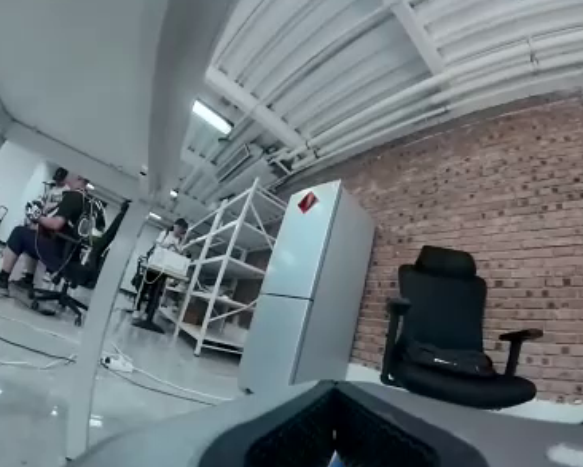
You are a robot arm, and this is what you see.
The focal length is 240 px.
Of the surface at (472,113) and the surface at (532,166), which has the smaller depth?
the surface at (532,166)
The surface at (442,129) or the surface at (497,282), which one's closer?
the surface at (497,282)
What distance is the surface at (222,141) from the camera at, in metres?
3.05 m
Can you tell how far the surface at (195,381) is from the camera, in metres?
1.29 m
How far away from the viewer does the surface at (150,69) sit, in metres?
0.21 m
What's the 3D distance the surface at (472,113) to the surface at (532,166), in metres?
0.81 m
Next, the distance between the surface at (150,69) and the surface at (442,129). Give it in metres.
2.29 m
